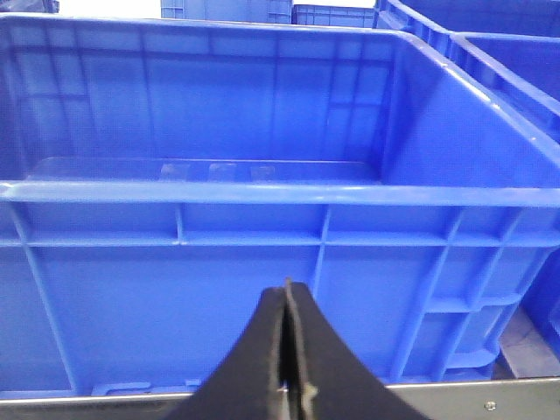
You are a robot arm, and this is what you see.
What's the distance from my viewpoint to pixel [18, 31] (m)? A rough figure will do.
Approximately 0.41 metres.
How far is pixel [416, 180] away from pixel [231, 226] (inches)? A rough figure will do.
Best guess: 10 inches.
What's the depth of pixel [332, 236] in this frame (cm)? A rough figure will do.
Its depth is about 21 centimetres.
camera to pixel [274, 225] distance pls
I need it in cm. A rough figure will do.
Roughly 20 centimetres.
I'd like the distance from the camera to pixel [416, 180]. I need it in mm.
Looks like 403 millimetres.
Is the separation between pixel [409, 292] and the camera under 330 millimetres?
Yep.
